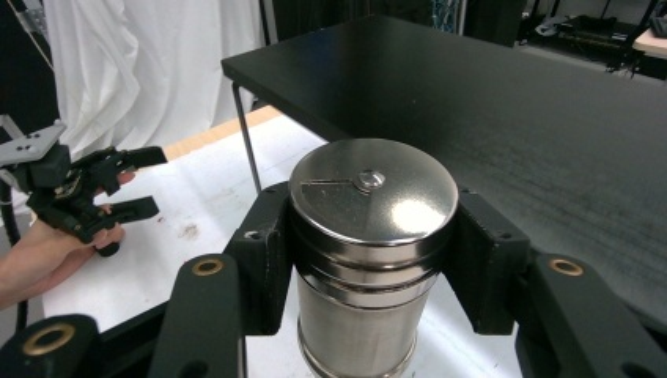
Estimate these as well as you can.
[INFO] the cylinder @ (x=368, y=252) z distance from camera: 2.8in
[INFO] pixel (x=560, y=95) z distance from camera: 9.1in
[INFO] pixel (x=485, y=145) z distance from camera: 7.5in
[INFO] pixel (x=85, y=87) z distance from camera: 56.0in
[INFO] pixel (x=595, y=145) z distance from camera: 7.3in
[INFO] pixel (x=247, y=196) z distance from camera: 19.5in
